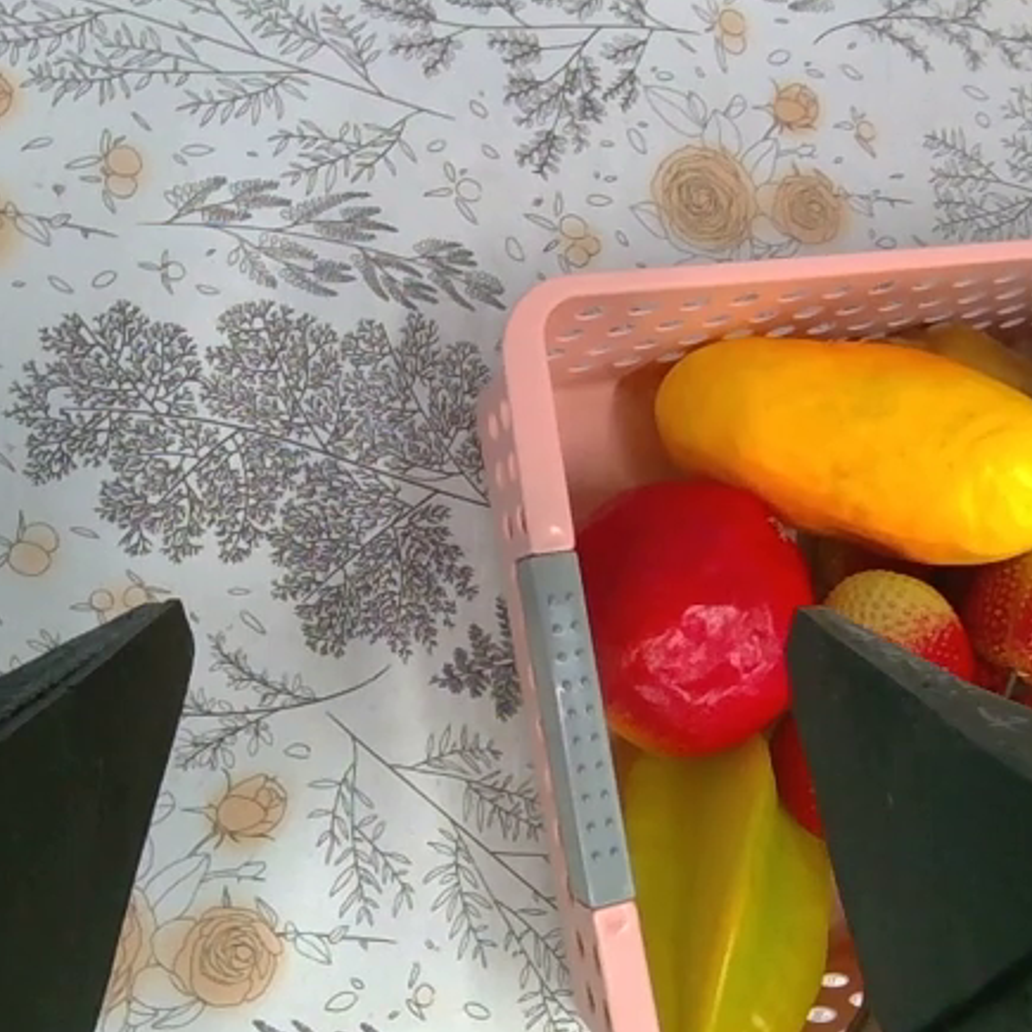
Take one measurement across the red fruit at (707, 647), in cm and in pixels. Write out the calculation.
Real size ≈ 6.9 cm
Opposite edges: (677, 482), (726, 745)
Size in pixels = √((726 − 677)² + (745 − 482)²) = 268 px
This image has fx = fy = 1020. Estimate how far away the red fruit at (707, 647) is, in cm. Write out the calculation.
Distance = focal length × real size / size in pixels = 1020 × 6.9 / 268 = 26.3 cm
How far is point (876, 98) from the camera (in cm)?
38.2
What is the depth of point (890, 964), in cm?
11.0
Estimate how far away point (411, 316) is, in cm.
32.0
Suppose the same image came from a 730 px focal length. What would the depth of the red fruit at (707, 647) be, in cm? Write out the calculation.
Distance = focal length × real size / size in pixels = 730 × 6.9 / 268 = 18.8 cm
